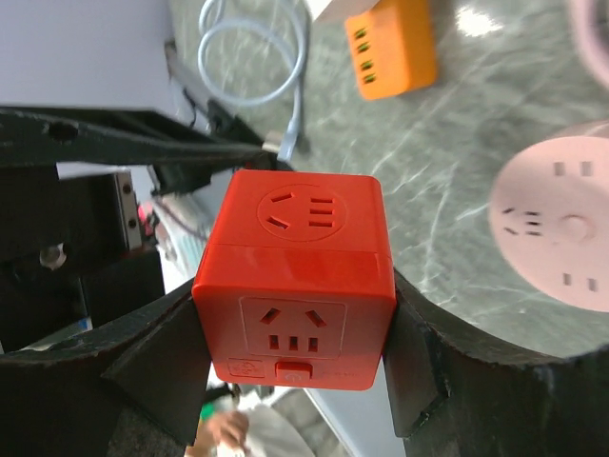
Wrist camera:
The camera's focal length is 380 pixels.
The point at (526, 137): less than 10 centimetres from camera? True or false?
False.
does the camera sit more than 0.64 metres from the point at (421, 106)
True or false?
False.
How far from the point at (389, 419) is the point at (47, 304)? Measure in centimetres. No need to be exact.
It's about 51 centimetres.
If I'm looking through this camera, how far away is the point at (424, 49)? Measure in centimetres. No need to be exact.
Maybe 25 centimetres.
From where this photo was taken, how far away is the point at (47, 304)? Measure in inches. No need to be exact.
7 inches or so.
